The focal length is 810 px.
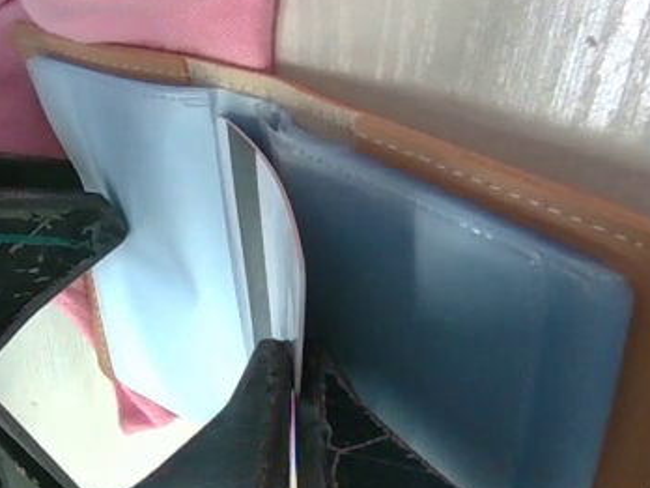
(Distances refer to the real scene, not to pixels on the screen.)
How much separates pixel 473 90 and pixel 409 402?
59mm

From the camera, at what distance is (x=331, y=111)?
0.129 metres

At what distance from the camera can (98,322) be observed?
0.216 metres

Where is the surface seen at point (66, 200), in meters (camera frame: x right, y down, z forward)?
(-0.056, -0.009, 0.175)

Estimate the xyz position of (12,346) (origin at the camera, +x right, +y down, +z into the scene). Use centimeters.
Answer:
(-12.4, 4.1, 31.6)

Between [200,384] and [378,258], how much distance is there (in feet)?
0.264

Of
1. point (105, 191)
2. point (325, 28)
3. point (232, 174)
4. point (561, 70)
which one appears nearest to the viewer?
point (561, 70)

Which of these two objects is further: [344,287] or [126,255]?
[126,255]

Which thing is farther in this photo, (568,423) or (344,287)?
(344,287)

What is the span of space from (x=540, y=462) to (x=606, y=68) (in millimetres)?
62

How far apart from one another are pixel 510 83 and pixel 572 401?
0.046 meters

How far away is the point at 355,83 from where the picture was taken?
124 mm

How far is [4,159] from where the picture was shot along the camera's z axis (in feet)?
0.597

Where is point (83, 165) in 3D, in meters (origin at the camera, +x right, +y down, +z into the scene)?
(-0.055, -0.018, 0.181)

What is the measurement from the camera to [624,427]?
0.374ft

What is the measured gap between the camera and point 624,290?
103 millimetres

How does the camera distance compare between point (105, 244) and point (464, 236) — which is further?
point (105, 244)

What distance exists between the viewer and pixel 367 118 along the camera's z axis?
12.4cm

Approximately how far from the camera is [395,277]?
0.434ft

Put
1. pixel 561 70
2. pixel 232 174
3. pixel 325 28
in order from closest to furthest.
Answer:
pixel 561 70 → pixel 325 28 → pixel 232 174

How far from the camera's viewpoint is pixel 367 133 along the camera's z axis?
126mm

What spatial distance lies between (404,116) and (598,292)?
0.038m

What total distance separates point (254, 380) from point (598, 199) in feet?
0.174
